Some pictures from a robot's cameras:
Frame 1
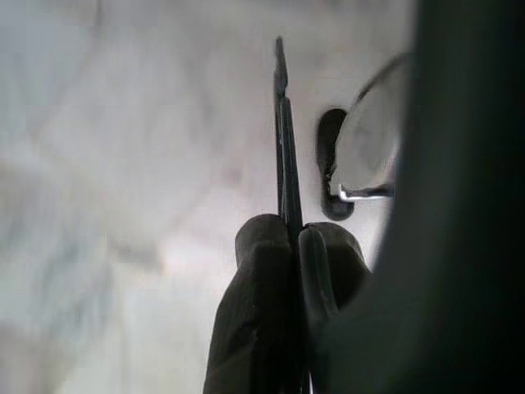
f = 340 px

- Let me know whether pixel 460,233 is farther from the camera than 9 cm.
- No
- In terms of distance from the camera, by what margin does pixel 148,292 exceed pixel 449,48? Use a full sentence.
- Along the optical axis, pixel 148,292 is offset behind pixel 449,48 by 55.8 cm.
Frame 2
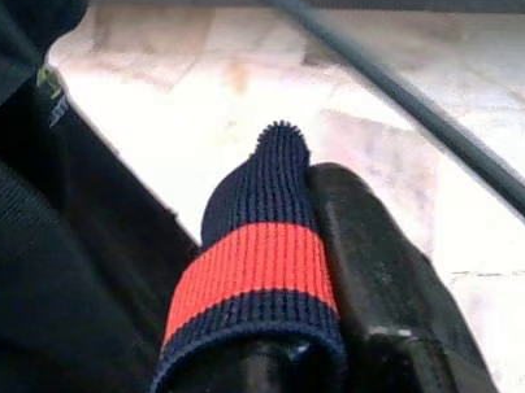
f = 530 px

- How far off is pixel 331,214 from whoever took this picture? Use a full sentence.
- From where the picture was taken, pixel 331,214 is about 7.0 cm away.
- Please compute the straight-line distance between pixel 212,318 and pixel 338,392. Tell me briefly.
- The distance separating pixel 212,318 and pixel 338,392 is roughly 1.8 cm.
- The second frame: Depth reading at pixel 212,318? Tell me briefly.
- The photo places pixel 212,318 at a depth of 6.0 cm.
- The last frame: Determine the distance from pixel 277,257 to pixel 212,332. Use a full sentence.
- Measured point to point, pixel 277,257 and pixel 212,332 are 1.2 cm apart.
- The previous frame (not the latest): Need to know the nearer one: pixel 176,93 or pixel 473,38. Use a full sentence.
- Comparing pixel 176,93 with pixel 473,38, the nearer to the camera is pixel 473,38.
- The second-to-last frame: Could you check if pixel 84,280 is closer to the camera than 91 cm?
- Yes
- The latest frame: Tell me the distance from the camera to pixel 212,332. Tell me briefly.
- The camera depth at pixel 212,332 is 6.0 cm.
